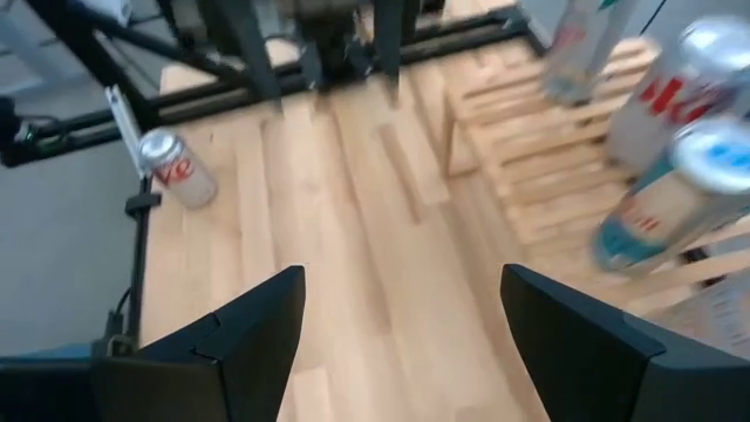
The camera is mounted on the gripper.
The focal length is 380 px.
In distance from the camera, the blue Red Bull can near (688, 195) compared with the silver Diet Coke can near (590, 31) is closer.
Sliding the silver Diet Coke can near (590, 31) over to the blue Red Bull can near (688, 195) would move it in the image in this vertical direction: down.
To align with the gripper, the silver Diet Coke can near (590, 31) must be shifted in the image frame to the left.
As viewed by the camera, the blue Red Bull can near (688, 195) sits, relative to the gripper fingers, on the right.
